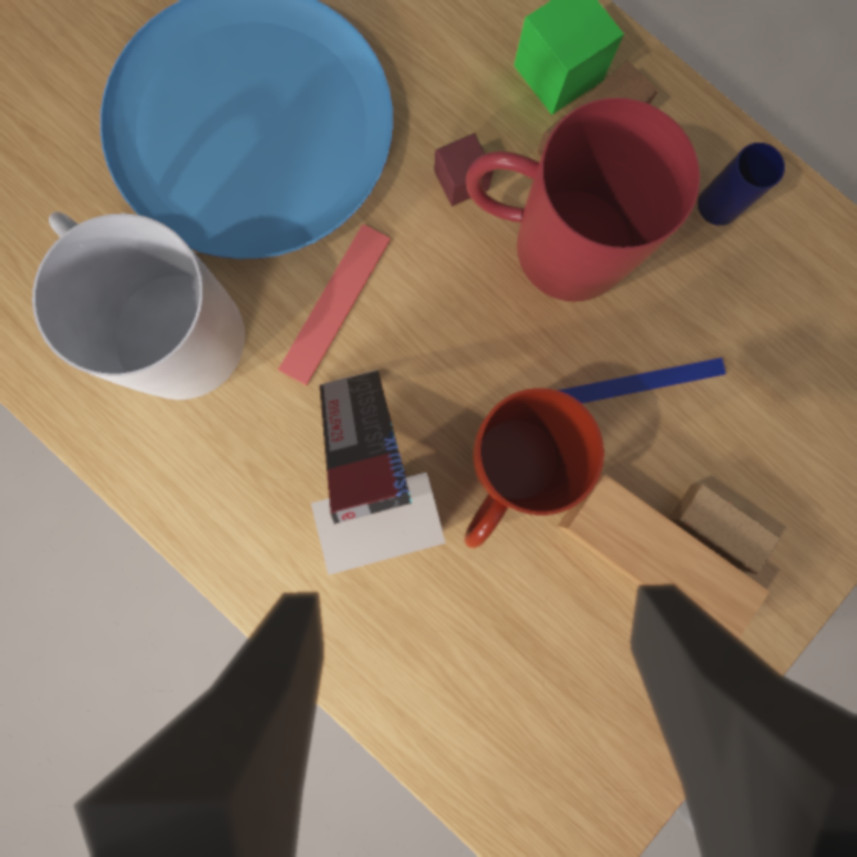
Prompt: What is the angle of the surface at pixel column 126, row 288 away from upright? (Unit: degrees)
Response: ~4°

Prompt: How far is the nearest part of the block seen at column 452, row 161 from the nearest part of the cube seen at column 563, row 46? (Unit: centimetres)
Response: ~7 centimetres

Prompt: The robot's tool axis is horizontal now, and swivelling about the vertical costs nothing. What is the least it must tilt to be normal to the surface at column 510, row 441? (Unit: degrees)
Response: ~90°

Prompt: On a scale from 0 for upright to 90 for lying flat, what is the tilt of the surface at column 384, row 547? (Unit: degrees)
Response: ~90°

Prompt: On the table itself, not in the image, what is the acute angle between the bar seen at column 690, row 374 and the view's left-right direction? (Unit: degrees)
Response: ~11°

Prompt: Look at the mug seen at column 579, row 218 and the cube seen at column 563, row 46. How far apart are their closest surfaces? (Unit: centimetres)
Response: ~6 centimetres

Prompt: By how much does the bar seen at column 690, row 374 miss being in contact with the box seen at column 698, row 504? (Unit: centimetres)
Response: ~7 centimetres

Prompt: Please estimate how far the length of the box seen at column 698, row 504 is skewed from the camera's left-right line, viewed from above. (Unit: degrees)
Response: ~35°

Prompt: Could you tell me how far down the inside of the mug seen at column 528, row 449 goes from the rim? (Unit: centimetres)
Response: ~8 centimetres

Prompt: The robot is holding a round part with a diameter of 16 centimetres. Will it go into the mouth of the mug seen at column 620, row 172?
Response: no

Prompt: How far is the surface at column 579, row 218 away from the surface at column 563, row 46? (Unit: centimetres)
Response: ~11 centimetres

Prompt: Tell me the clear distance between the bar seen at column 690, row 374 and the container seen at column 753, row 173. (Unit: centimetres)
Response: ~10 centimetres

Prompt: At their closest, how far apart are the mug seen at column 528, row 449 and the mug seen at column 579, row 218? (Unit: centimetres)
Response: ~8 centimetres

